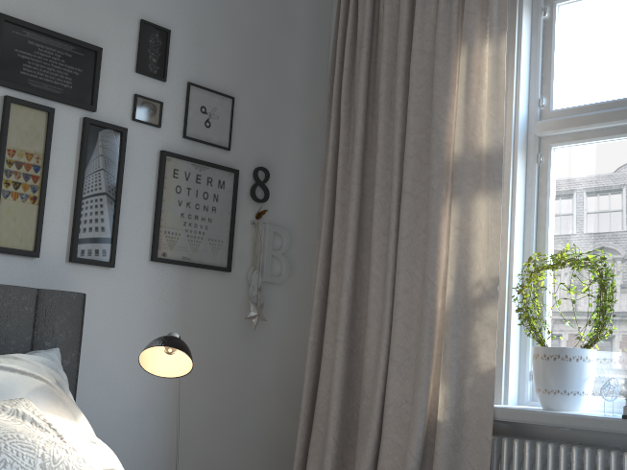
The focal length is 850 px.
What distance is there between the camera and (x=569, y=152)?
3.08m

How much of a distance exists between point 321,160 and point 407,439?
1406 mm

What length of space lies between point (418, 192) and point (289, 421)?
1180mm

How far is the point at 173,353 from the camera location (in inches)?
100

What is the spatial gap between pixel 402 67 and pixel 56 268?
4.74 ft

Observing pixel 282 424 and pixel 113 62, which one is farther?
pixel 282 424

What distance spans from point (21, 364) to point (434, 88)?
1656 mm

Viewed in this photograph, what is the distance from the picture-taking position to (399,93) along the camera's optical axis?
10.6 ft

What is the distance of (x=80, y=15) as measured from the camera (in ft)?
9.96

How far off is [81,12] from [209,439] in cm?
163

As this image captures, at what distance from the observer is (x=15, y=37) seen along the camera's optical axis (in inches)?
112

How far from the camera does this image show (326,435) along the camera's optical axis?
3.10 metres

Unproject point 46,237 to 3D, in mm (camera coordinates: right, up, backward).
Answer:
(-879, -9, -2897)

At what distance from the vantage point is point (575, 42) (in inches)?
123

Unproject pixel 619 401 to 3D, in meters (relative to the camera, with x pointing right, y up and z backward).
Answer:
(1.03, -0.56, -2.78)

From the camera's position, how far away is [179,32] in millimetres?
3324

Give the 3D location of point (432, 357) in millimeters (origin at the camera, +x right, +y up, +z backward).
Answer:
(408, -420, -2888)

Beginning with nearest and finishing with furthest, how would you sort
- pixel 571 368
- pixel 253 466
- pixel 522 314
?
pixel 571 368 → pixel 522 314 → pixel 253 466

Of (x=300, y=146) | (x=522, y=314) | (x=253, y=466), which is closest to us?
(x=522, y=314)

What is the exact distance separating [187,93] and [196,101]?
5 centimetres

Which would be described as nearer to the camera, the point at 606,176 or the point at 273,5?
the point at 606,176

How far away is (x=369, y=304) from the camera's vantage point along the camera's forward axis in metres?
3.16

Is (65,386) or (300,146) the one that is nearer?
(65,386)
